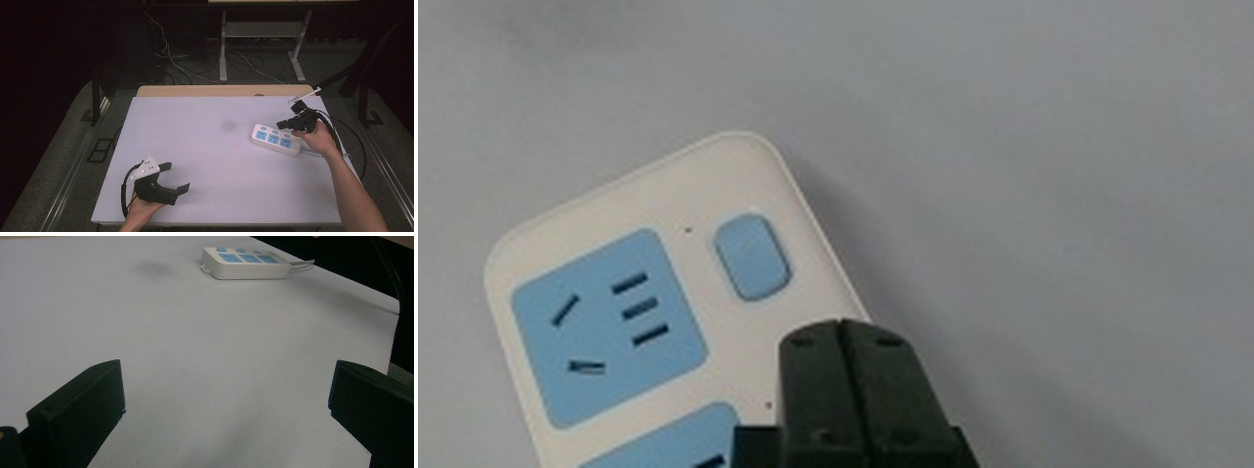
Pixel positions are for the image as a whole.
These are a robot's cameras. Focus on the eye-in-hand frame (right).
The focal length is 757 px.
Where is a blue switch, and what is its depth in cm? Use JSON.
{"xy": [752, 251], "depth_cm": 15.3}
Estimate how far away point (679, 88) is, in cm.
20.5
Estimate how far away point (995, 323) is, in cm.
17.1
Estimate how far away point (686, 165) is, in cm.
16.4
